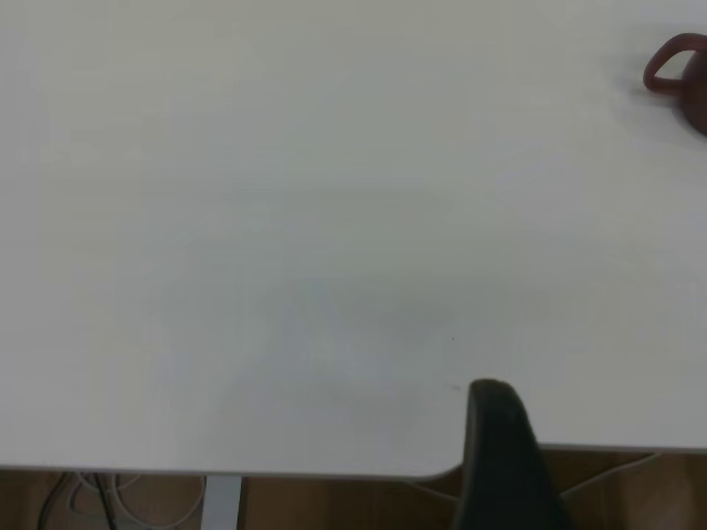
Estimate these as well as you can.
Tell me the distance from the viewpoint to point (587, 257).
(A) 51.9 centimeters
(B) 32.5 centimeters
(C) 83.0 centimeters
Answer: A
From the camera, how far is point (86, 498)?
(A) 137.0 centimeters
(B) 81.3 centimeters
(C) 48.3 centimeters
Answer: A
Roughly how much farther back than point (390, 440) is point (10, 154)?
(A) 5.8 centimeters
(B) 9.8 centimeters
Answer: B
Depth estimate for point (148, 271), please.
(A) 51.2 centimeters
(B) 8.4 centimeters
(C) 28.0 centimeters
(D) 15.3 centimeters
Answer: A
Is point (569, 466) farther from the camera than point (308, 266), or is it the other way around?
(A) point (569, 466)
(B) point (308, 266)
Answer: A
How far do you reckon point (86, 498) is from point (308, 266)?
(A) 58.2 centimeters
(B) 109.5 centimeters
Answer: B
